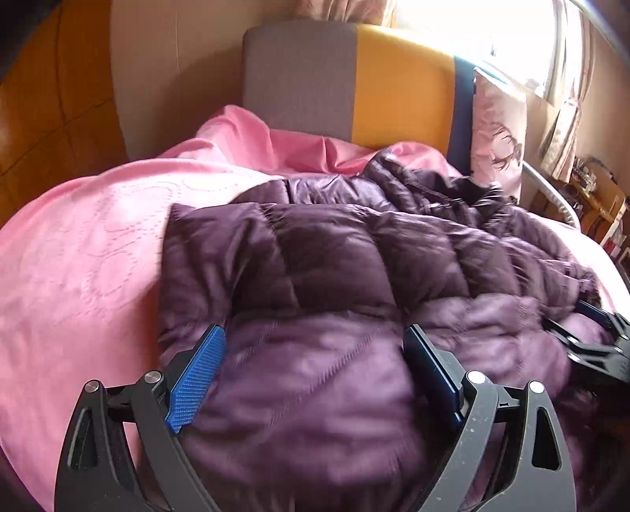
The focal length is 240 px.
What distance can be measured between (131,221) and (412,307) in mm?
279

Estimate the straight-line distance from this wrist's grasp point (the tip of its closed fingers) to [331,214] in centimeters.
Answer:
6.4

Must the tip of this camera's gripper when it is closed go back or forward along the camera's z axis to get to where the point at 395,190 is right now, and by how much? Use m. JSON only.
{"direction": "forward", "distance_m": 0.069}

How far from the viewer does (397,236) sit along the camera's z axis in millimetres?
131

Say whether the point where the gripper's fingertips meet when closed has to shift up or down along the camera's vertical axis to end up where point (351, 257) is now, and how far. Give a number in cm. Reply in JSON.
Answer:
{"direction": "up", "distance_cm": 3.8}

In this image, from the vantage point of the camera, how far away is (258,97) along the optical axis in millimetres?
655

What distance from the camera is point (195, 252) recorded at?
0.400 feet

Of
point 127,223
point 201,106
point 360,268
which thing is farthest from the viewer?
point 201,106

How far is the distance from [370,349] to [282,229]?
7.7 centimetres

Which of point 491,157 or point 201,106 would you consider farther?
point 201,106

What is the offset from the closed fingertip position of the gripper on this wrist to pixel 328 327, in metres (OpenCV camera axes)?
(0.007, -0.005, -0.020)

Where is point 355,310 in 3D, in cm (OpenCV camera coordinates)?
(2.0, 2.3, 11.8)

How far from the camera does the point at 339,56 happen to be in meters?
0.583

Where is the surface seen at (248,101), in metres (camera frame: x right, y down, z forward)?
(-0.220, -0.543, 0.661)

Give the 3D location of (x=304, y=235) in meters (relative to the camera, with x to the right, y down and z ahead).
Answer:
(-0.005, -0.015, 0.128)

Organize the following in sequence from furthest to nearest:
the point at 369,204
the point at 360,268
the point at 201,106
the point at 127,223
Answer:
the point at 201,106
the point at 127,223
the point at 369,204
the point at 360,268

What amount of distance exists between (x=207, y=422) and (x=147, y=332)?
0.095 meters

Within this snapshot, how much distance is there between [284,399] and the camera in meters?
0.083

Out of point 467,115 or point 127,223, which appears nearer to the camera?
point 127,223

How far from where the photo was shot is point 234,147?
58.0 centimetres

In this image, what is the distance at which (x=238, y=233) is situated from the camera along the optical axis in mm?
129

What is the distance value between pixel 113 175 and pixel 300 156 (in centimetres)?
57.4

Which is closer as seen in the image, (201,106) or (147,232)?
(147,232)

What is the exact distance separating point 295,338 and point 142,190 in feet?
0.978

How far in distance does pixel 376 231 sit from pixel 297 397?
9.6cm

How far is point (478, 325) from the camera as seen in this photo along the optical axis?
0.109 metres

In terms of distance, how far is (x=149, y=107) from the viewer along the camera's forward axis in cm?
81.3
